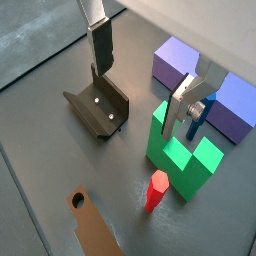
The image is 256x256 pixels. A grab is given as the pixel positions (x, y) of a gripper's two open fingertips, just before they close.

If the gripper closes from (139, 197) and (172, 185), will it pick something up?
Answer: Yes

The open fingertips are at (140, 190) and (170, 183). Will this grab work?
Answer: Yes

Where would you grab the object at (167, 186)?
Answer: [[142, 180], [170, 202]]

